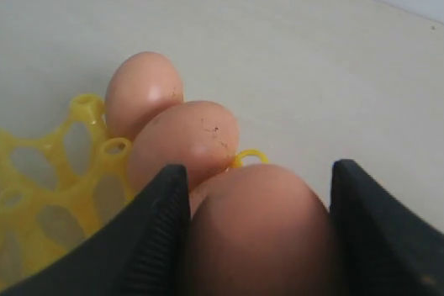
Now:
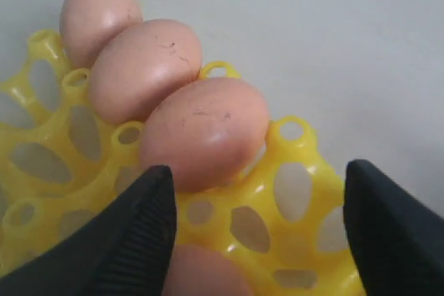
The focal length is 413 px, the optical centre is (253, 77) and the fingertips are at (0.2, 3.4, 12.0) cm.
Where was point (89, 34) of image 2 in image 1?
[134, 105]
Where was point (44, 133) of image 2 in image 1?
[70, 197]
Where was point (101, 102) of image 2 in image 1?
[138, 175]
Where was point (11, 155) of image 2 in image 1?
[35, 215]
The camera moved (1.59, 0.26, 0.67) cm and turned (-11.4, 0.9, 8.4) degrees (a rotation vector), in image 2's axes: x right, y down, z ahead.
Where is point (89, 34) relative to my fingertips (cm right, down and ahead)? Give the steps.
Match in image 1: (134, 105)
Lens distortion: small
Corrected for the turn = (134, 105) rotated by (11.4, -0.9, -8.4) degrees = (126, 40)
Parallax in x = 126 - 89 = 37 px
Pixels from centre = 126 - 253 = -127 px
Depth = (focal length * move right - pixels from centre * move ahead) / parallax = (413 * 1.59 - (-127) * 0.67) / 37 = (656.67 - (-85.09)) / 37 = 741.76 / 37 = 20.0 cm
Right of the camera = (x - centre x) * depth / focal length = (89 - 253) * 20.0 / 413 = -7.9 cm
Down from the camera = (y - centre y) * depth / focal length = (34 - 77) * 20.0 / 413 = -2.1 cm
Offset = (right, down, depth) - fingertips = (-7.9, -2.1, 20.0) - (0.2, 3.4, 12.0) = (-8.1, -5.5, 8.0) cm
Between the fingers? no
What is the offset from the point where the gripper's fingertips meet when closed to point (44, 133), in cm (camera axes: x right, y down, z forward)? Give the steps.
Match in image 1: (70, 197)
Lens distortion: small
Corrected for the turn = (70, 197) rotated by (11.4, -0.9, -8.4) degrees = (83, 137)
Parallax in x = 83 - 44 = 39 px
Pixels from centre = 83 - 253 = -170 px
Depth = (focal length * move right - pixels from centre * move ahead) / parallax = (413 * 1.59 - (-170) * 0.67) / 39 = (656.67 - (-113.9)) / 39 = 770.57 / 39 = 19.8 cm
Right of the camera = (x - centre x) * depth / focal length = (44 - 253) * 19.8 / 413 = -10.0 cm
Down from the camera = (y - centre y) * depth / focal length = (133 - 77) * 19.8 / 413 = 2.7 cm
Offset = (right, down, depth) - fingertips = (-10.0, 2.7, 19.8) - (0.2, 3.4, 12.0) = (-10.2, -0.7, 7.8) cm
Between the fingers? no
